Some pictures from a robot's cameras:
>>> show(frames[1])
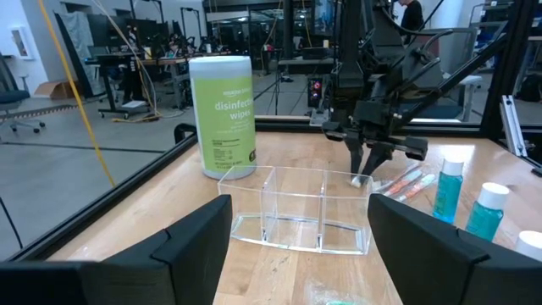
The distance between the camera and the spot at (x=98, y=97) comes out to 14.2 feet.
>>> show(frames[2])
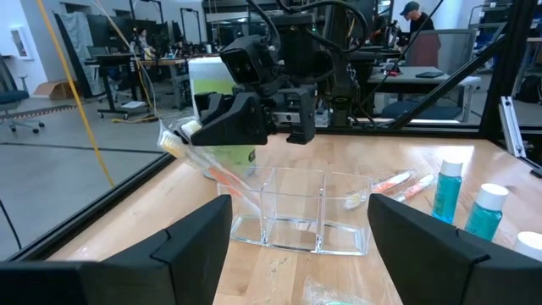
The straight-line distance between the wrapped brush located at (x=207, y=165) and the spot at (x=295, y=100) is 0.4 feet.
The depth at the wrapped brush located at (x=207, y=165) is 1.0 feet.
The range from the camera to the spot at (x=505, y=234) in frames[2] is 1.2 feet.
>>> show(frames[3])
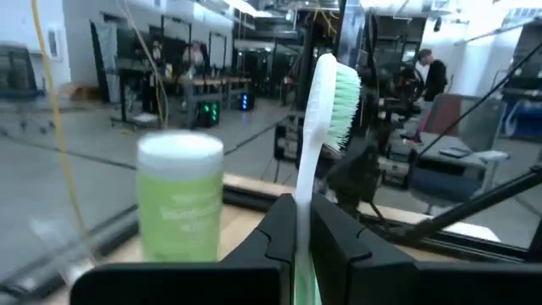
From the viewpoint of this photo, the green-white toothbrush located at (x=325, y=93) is 0.3 feet away.
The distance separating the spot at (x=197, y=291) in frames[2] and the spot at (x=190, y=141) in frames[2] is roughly 0.7 feet.
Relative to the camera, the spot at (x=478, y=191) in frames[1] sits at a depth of 1.5 feet.
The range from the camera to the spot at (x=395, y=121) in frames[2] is 2.3 feet.
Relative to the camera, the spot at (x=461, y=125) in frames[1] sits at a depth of 2.3 feet.
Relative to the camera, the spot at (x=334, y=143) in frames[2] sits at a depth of 2.2 feet.
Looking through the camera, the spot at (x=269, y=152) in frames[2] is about 2.1 feet away.
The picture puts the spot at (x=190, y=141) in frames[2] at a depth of 0.9 feet.
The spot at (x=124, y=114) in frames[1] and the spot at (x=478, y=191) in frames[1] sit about 14.2 feet from each other.
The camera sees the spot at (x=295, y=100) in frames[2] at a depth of 0.9 feet.
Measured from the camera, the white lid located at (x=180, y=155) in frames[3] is 1.0 feet away.
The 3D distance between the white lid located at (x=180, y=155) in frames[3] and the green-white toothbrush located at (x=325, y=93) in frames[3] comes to 0.8 feet.
